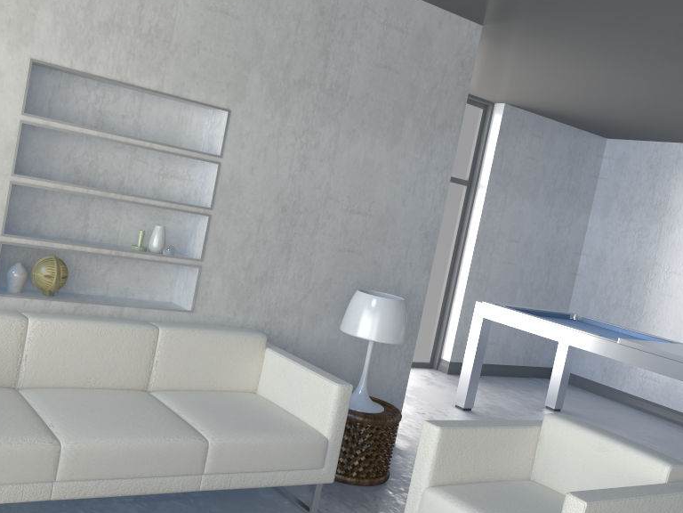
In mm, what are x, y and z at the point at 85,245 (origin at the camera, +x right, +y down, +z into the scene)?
(-1121, -49, 3423)

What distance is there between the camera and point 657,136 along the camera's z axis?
24.0 feet

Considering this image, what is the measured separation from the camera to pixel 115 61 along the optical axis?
3.36 metres

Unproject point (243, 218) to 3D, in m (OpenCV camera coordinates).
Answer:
(-0.48, -0.19, 3.87)

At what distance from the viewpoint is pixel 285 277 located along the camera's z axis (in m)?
4.07

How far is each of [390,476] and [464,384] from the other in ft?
6.42

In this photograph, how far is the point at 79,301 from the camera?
11.3 ft

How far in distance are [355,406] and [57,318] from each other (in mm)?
1537

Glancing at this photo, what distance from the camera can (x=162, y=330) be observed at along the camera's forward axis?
346cm

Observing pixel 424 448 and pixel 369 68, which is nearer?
pixel 424 448

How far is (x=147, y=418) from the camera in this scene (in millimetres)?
3040

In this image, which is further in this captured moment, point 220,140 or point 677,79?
point 677,79

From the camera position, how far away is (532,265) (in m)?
7.71

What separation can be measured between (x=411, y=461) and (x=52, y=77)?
2.75 meters

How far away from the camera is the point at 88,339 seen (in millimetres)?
3255

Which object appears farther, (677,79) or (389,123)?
(677,79)

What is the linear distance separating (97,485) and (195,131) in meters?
1.81

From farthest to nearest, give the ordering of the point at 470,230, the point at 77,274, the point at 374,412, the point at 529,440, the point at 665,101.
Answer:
the point at 470,230 → the point at 665,101 → the point at 374,412 → the point at 77,274 → the point at 529,440

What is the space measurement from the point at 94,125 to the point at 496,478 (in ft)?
7.66

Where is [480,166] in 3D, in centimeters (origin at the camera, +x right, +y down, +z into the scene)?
(127, -82, 724)

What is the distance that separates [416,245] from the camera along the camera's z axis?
15.0 feet

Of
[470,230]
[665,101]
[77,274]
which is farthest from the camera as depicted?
[470,230]

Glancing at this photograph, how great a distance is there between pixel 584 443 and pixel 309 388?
1.16 meters
